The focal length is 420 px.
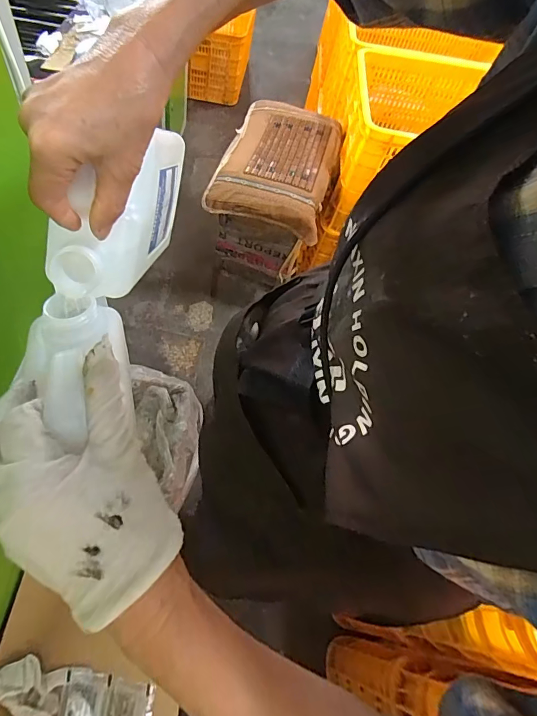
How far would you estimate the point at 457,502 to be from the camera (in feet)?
0.622

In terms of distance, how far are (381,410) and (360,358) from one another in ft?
0.098

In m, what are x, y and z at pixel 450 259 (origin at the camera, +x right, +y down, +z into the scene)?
(0.072, -0.043, 0.172)

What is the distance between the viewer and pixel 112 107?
193 millimetres

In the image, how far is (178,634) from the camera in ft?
0.710

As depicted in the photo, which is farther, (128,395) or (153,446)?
(153,446)

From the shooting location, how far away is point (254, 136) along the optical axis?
1101 mm

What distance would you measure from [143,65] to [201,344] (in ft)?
4.276

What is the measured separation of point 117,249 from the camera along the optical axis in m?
0.282

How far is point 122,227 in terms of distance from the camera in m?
0.275

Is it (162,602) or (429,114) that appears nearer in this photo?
(162,602)

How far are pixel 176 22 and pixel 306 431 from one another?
303 millimetres

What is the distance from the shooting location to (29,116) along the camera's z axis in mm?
187

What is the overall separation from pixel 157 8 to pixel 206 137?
2189mm

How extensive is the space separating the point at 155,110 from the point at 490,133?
0.176 metres

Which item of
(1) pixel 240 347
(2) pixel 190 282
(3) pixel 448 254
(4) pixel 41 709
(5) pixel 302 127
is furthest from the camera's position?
(2) pixel 190 282

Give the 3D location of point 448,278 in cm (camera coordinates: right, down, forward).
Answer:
(7.1, -3.5, 17.4)

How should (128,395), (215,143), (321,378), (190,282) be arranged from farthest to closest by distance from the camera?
(215,143)
(190,282)
(321,378)
(128,395)

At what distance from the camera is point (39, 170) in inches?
7.85

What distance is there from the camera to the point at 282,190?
0.995m

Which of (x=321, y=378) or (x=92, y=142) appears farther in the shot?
(x=321, y=378)

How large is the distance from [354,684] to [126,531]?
40.50 inches

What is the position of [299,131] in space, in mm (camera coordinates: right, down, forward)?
(90, -669, 1113)
